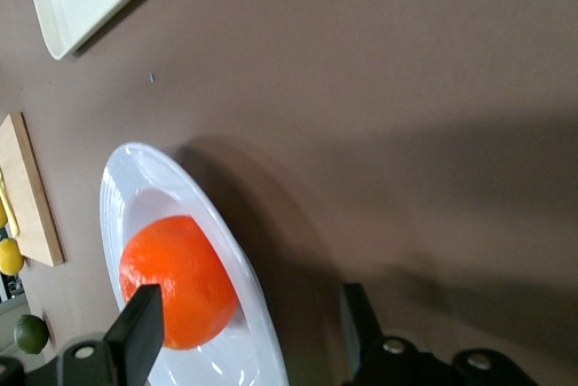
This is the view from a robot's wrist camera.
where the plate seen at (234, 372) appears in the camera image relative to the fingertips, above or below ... below
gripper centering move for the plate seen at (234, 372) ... left: 2 cm / down: 10 cm
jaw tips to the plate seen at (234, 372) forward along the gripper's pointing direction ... 10 cm
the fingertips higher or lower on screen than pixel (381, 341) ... higher
